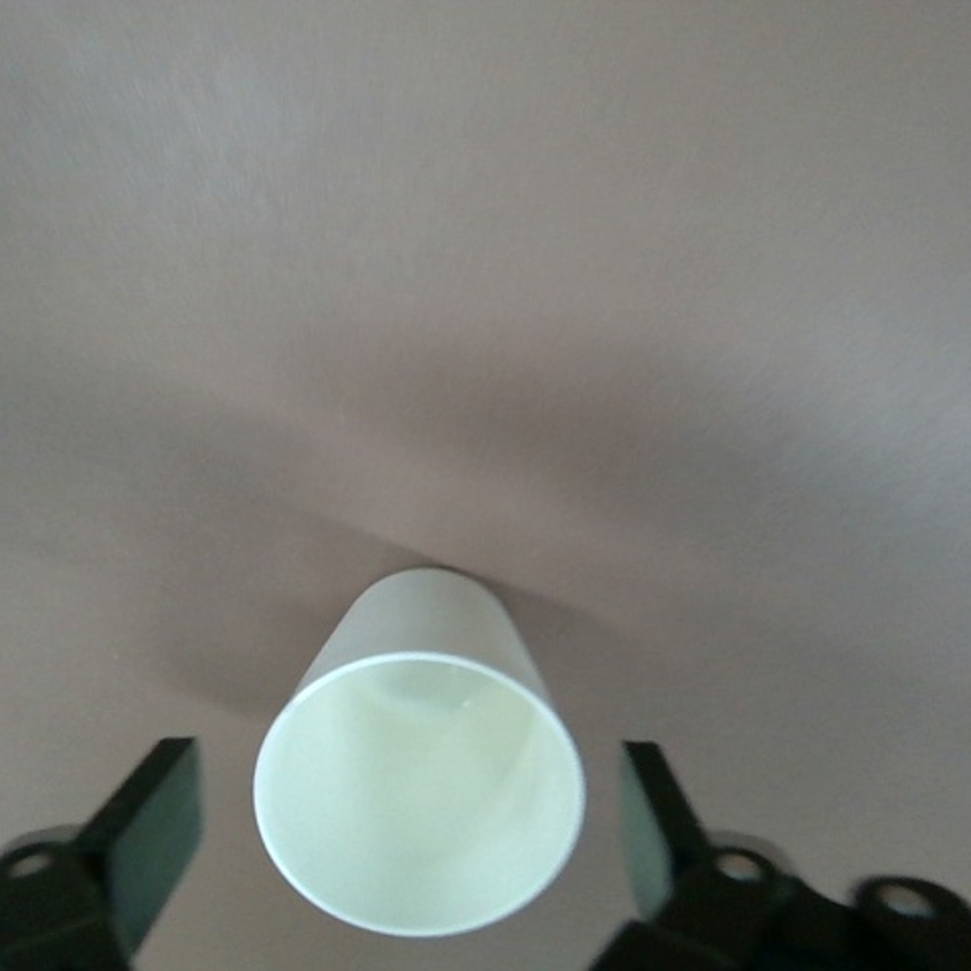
Along the camera's viewing axis, the cup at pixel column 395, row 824 is 210 millimeters out.
The end effector points straight at the cup after shifting 6 millimeters to the left and 30 millimeters down.
